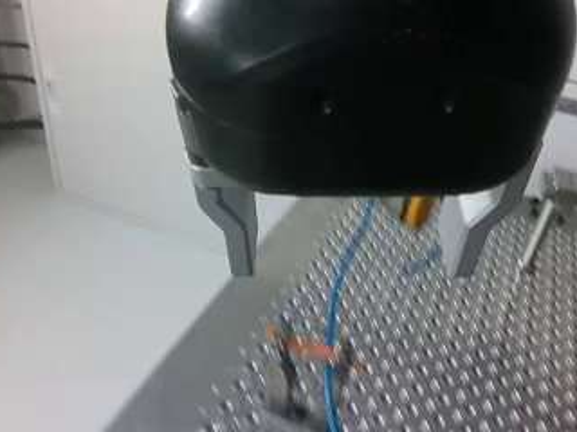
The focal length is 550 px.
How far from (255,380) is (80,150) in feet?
4.49

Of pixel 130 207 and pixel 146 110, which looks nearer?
pixel 146 110

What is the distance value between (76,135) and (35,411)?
0.78 m

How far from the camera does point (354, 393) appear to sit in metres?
0.40

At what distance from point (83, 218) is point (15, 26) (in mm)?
634

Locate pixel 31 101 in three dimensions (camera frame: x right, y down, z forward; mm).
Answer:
(-853, -380, 1877)

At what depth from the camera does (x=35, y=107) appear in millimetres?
1887

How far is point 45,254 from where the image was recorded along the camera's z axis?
1.50m

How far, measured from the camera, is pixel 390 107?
3.20 inches

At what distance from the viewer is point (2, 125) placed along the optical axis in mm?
1873

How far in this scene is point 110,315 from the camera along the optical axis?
1.34 meters

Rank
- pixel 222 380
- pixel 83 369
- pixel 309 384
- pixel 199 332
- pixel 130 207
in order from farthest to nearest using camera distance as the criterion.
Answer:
1. pixel 130 207
2. pixel 83 369
3. pixel 199 332
4. pixel 222 380
5. pixel 309 384

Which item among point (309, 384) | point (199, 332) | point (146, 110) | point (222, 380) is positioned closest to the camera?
point (309, 384)

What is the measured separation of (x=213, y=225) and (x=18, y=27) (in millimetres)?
878

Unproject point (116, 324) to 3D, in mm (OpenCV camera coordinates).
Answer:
(-411, 261, 1321)

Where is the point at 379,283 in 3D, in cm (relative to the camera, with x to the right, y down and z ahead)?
(8.5, 6.3, 50.9)

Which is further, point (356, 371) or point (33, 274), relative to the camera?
point (33, 274)

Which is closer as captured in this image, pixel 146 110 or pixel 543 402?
pixel 543 402

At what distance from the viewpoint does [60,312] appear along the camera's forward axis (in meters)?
1.34

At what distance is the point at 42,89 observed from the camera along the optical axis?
61.18 inches

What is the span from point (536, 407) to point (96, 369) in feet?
3.39

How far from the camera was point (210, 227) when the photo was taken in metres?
1.54

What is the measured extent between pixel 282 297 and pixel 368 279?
88 mm
